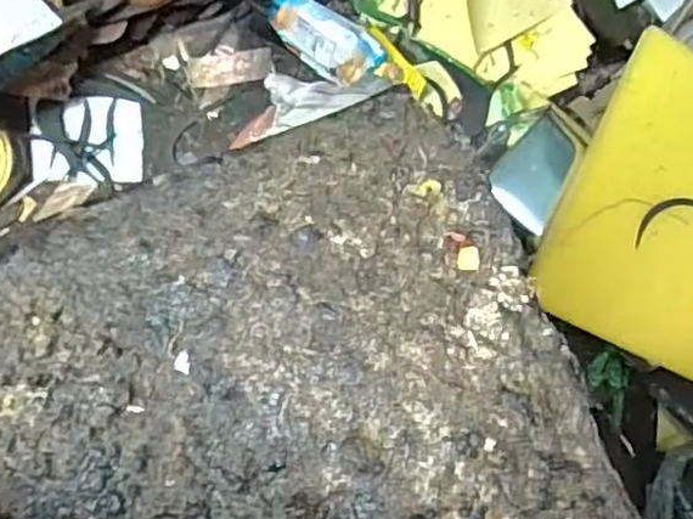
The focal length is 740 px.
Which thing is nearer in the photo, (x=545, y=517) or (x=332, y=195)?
(x=545, y=517)

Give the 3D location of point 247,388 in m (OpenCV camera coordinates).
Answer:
(-0.037, 0.048, 0.274)

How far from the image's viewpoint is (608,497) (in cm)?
25.4

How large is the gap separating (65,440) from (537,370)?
0.568ft

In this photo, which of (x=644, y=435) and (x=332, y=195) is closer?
(x=332, y=195)

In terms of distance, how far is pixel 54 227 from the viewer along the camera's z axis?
0.295m

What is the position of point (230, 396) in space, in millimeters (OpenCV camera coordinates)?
(-43, 51, 273)

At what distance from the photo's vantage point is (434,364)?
27.2 cm

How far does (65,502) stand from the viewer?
0.263 m

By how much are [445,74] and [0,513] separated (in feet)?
1.928

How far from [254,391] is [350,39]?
1.633 ft

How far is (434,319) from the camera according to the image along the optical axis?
0.277 meters

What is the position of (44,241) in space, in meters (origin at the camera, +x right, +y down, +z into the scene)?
(-0.117, -0.007, 0.293)

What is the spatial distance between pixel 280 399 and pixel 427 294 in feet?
0.222

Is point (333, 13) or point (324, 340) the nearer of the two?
point (324, 340)

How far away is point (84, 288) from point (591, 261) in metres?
0.421

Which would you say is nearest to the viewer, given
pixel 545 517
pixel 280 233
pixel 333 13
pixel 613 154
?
pixel 545 517

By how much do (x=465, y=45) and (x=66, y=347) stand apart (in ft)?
1.823

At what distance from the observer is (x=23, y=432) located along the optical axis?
0.269 m

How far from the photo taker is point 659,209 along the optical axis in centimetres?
58.4

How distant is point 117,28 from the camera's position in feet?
2.172

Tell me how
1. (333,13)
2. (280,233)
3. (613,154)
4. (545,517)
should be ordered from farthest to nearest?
(333,13)
(613,154)
(280,233)
(545,517)

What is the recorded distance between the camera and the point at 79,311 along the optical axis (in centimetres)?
28.2
